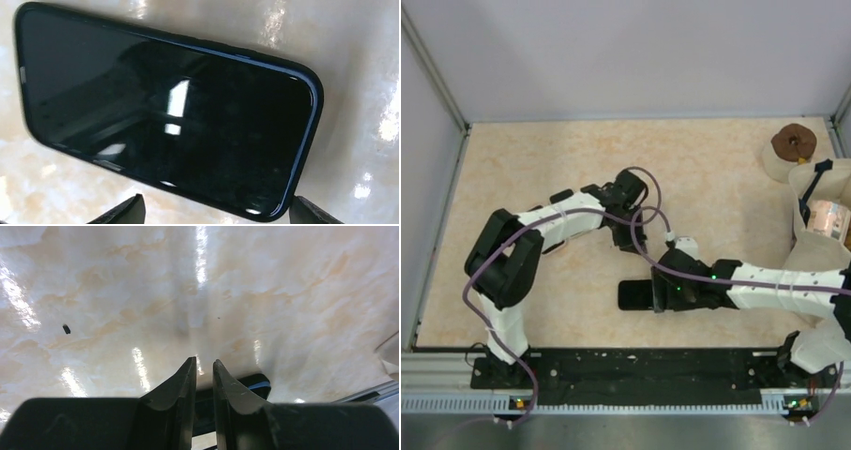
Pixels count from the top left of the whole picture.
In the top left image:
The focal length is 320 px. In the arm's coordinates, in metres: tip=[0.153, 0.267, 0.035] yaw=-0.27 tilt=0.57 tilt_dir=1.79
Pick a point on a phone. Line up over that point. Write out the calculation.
Phone: at (164, 106)
Where the gripper would land: (223, 192)
Error right in the picture ≈ -0.029 m
Error up in the picture ≈ 0.043 m
Picture right, in the arm's axes = (cos(yaw), sin(yaw)) = (cos(-0.27), sin(-0.27)) = (0.964, -0.267)
Picture up, in the arm's axes = (-sin(yaw), cos(yaw)) = (0.267, 0.964)
Move = error right × picture right + error up × picture up = -0.029 × (0.964, -0.267) + 0.043 × (0.267, 0.964) = (-0.016, 0.049) m
Target = tip + move = (0.153, 0.267) + (-0.016, 0.049) = (0.137, 0.316) m
Distance to move = √((-0.016)² + 0.049²) = 0.052 m
Lined up to begin with (within 0.02 m)? 0.052 ≥ 0.02, so no
